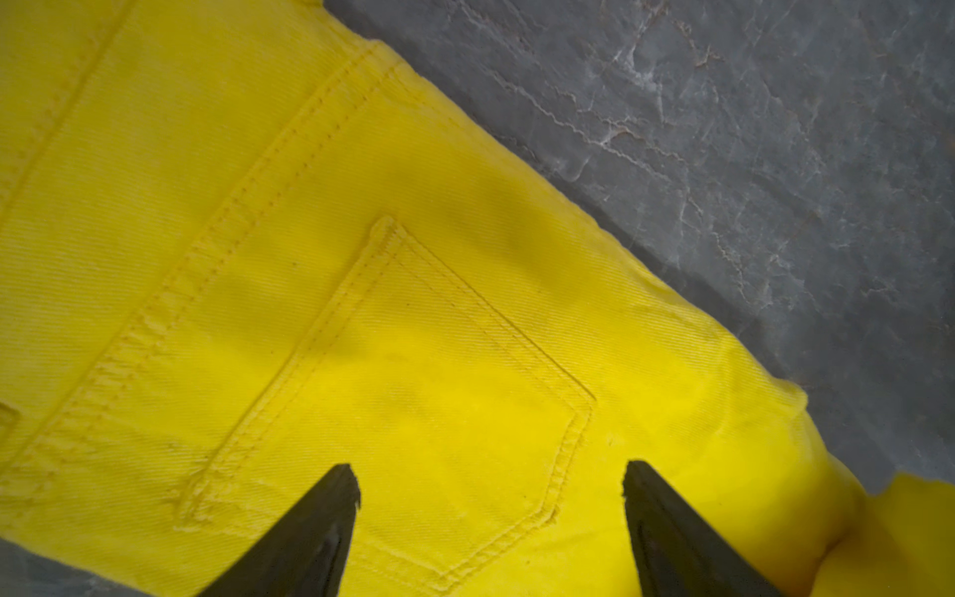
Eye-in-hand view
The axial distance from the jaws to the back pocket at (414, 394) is 0.043 m.
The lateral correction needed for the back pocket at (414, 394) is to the left.
